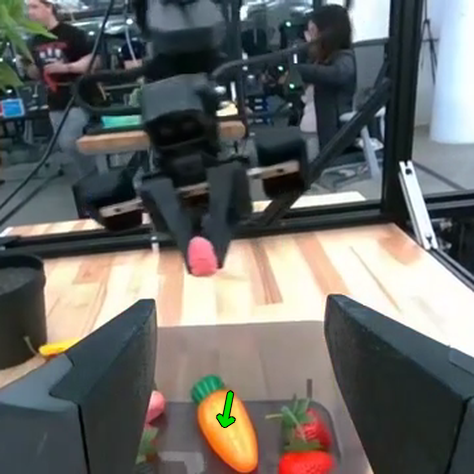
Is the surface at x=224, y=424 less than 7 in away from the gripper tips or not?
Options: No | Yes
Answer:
No
